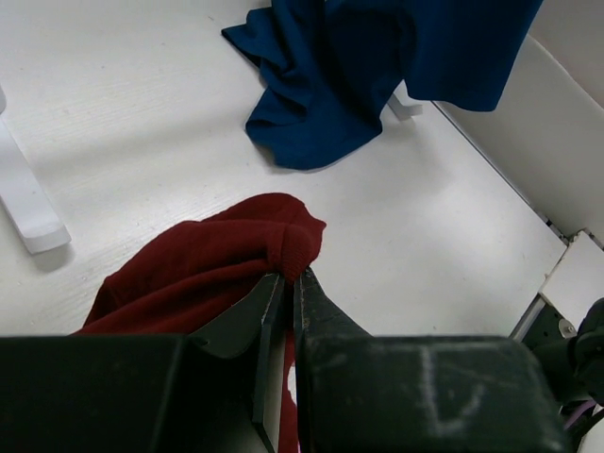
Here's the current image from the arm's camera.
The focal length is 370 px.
camera depth of the cloth at pixel (217, 263): 16.1 cm
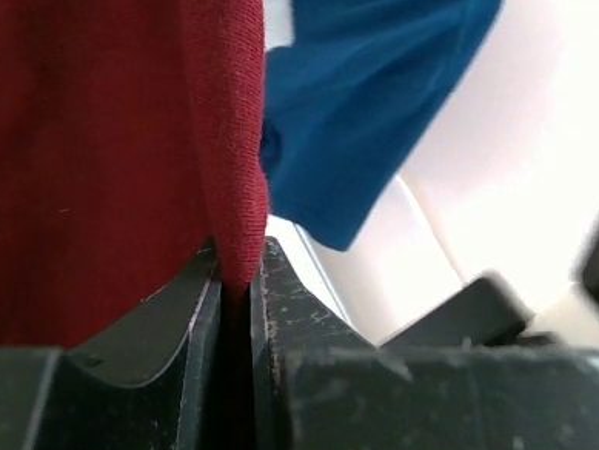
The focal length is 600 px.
camera depth of the spot at (585, 276): 22.2 cm
